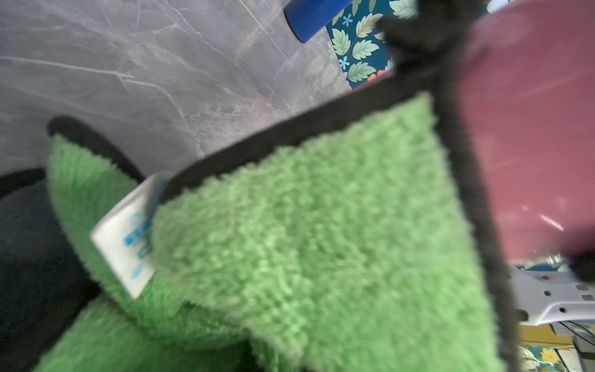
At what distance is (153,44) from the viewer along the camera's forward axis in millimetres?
150

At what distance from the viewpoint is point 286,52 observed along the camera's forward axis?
0.325m

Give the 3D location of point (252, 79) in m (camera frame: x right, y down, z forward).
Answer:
(-0.040, -0.112, 0.232)

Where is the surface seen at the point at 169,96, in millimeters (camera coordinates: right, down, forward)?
(-84, -60, 147)

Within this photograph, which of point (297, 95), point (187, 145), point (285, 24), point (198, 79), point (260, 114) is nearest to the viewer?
point (187, 145)

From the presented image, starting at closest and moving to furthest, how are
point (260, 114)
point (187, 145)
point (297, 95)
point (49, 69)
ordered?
point (49, 69)
point (187, 145)
point (260, 114)
point (297, 95)

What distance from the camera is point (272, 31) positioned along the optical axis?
12.16 inches

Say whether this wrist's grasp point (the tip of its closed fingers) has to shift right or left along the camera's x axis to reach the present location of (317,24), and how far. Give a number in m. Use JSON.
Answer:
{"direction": "right", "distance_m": 0.053}

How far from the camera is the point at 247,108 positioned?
0.211 metres

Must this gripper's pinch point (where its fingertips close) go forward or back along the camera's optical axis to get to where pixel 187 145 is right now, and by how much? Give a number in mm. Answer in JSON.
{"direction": "forward", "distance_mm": 51}

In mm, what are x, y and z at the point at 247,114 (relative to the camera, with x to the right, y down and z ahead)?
(-41, -67, 207)

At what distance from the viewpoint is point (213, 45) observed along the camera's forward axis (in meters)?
0.200

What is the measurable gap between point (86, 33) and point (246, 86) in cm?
12.6

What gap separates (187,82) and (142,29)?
0.132 feet

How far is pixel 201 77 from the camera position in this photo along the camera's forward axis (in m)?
0.176

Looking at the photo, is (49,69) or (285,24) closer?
(49,69)

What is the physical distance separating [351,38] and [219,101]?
0.592 meters

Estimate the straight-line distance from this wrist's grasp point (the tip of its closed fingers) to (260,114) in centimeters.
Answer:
18.2

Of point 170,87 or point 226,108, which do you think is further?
point 226,108

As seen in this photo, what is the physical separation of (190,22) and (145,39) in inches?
2.27

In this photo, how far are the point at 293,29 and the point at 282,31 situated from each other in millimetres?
43

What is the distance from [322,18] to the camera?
0.357 meters

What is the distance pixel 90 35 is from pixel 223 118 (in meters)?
0.089

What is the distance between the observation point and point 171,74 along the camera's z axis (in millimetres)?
154

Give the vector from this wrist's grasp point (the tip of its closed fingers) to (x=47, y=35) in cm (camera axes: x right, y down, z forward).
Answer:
(-12.2, -12.2, 1.0)

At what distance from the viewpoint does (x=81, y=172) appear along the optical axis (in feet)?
0.201

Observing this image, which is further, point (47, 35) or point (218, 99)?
point (218, 99)
